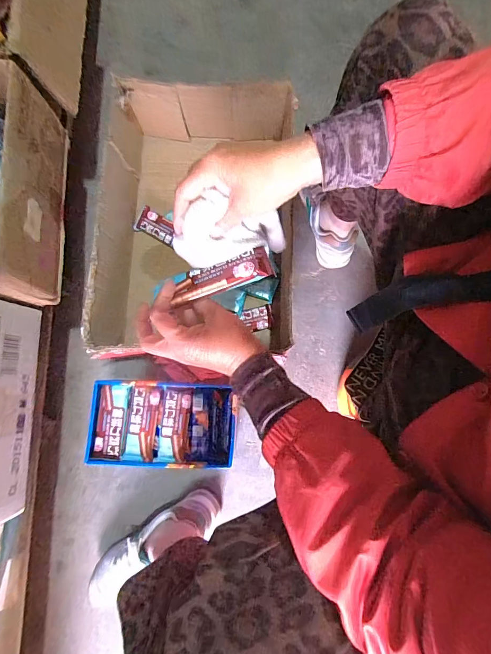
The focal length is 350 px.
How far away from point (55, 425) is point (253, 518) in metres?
0.467

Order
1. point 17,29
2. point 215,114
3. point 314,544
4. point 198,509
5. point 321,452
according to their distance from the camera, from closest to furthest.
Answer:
point 314,544 < point 321,452 < point 17,29 < point 198,509 < point 215,114

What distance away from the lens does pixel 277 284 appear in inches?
27.28

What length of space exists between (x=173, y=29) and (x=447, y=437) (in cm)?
97.3

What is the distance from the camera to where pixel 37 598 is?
61.5cm

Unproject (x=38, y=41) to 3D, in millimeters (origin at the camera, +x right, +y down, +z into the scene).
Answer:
(-280, -390, 474)

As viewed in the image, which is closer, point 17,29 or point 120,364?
point 17,29

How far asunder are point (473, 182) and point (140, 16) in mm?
876

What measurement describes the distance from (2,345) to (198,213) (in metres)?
0.298

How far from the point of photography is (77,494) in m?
0.659

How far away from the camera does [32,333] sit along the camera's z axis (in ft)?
1.595

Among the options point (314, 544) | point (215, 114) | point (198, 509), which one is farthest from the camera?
point (215, 114)

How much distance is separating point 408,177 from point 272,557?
346 mm

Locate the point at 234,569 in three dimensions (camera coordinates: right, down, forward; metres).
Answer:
(-0.009, 0.206, 0.311)

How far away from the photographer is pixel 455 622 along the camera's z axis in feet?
0.584

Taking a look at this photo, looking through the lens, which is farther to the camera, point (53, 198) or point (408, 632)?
point (53, 198)

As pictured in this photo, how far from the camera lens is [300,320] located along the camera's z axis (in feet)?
2.298

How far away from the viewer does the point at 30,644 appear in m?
0.611

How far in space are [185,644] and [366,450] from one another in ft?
0.618

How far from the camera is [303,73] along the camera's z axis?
2.486 ft

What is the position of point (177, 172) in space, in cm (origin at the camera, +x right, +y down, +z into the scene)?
(-14.1, -32.7, 73.2)

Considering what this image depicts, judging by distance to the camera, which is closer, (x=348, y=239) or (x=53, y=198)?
(x=53, y=198)

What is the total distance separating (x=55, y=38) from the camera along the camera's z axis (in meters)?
0.489
